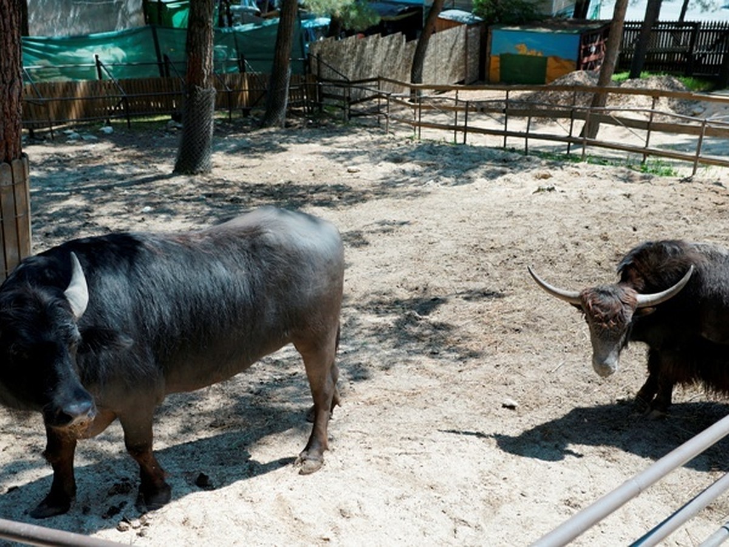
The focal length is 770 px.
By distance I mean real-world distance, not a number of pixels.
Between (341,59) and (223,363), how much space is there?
19.5 metres

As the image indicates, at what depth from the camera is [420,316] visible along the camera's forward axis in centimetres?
805

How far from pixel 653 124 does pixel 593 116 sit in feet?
7.91

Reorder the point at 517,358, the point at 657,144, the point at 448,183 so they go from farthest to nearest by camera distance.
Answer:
the point at 657,144 → the point at 448,183 → the point at 517,358

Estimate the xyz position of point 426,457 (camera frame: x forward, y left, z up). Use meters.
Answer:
(5.30, -0.42, -1.26)

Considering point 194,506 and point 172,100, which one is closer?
point 194,506

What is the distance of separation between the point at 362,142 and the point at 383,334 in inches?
366

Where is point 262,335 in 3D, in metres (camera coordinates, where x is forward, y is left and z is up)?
(4.96, 0.65, -0.40)

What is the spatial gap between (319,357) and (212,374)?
768 millimetres

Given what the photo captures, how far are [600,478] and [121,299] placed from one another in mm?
3333

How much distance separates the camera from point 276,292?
4930 mm

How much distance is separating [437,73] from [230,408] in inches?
917

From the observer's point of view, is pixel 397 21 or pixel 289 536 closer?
pixel 289 536

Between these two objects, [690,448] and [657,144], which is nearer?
[690,448]

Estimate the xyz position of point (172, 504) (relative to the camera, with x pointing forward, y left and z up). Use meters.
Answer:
(4.74, 1.18, -1.41)

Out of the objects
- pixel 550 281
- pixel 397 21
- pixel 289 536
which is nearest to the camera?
pixel 289 536

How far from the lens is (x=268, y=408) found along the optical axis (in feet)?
20.4

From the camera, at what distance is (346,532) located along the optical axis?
14.6ft

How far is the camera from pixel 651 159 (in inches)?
593

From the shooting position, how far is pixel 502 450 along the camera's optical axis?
18.4 feet

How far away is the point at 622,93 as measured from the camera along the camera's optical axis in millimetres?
15266

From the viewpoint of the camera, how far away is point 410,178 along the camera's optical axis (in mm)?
13375

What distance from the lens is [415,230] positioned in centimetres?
1048
